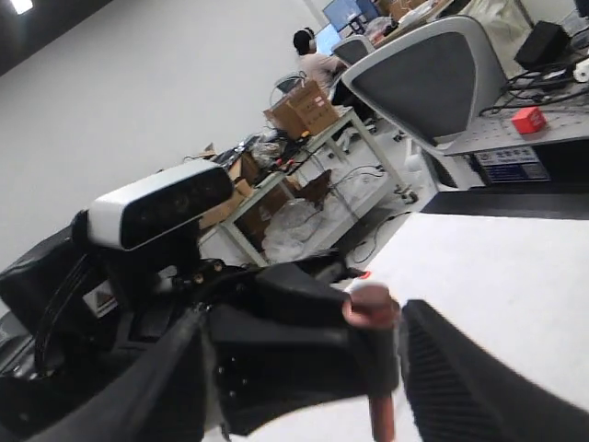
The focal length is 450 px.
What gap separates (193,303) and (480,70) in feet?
3.625

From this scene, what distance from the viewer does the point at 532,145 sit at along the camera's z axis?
715 mm

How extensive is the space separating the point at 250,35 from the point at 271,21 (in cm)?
22.8

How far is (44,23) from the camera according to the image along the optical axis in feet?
11.288

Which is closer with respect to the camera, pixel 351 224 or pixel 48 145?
pixel 351 224

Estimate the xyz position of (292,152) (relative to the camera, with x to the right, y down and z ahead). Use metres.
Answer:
(-0.030, -0.277, 2.542)

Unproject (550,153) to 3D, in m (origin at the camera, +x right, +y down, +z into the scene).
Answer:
(0.376, -0.071, 0.673)

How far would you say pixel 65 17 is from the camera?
348.2cm

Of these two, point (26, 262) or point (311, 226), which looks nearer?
point (26, 262)

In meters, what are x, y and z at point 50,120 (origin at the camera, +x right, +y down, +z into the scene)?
(-1.886, -0.618, 3.458)

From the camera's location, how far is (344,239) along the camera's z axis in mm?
2864

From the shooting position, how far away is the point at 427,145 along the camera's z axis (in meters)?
1.444

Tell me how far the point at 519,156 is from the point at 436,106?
62.7 cm

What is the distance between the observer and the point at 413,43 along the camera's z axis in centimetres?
117.2

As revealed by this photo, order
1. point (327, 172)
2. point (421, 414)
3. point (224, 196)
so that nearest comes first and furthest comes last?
1. point (421, 414)
2. point (224, 196)
3. point (327, 172)

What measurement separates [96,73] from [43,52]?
0.384 m

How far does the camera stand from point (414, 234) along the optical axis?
83.8 centimetres

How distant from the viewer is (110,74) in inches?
140.30

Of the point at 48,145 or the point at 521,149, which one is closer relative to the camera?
the point at 521,149

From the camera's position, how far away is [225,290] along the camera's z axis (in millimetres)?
233

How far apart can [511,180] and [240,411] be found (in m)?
0.726

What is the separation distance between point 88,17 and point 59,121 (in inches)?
32.75

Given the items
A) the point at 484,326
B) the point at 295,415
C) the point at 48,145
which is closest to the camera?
the point at 484,326
